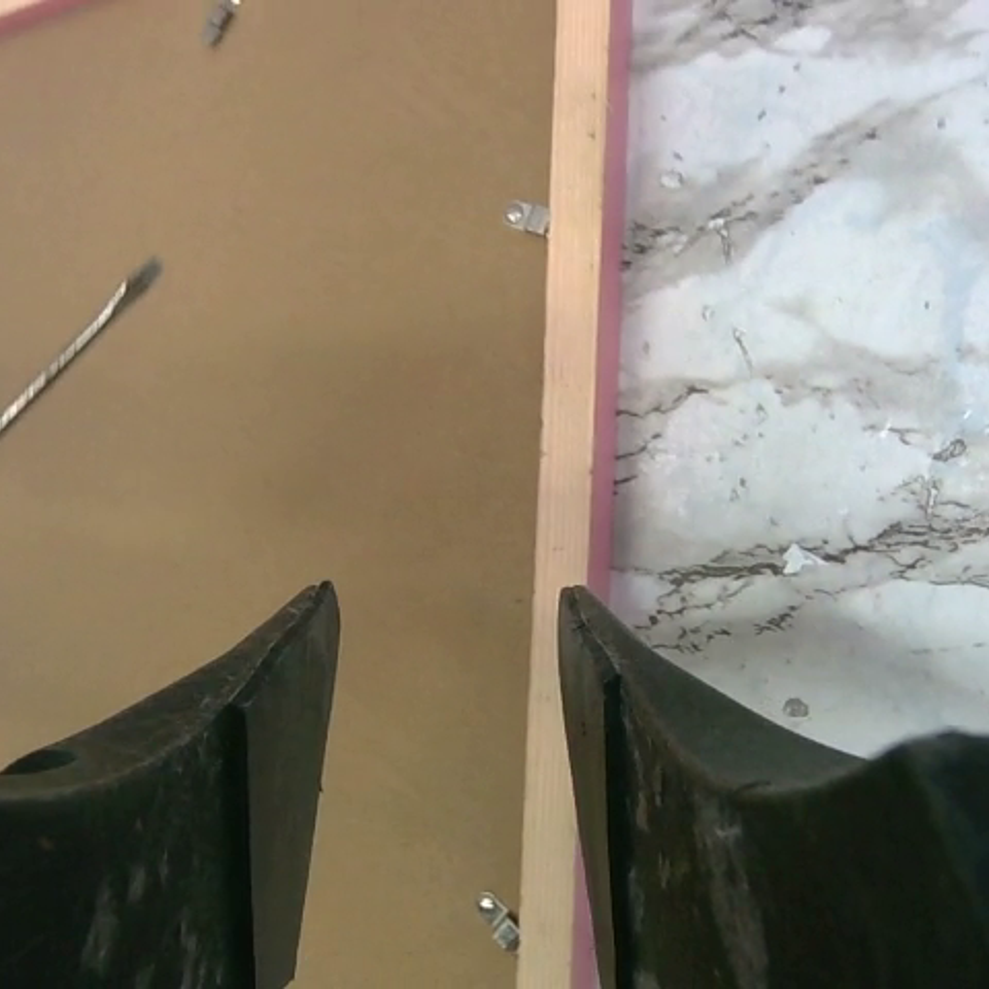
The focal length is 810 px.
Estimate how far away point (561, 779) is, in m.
0.21
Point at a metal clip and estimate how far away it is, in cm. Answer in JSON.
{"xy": [499, 917], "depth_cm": 22.7}
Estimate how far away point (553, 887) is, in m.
0.21
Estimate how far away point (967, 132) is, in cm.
19.2
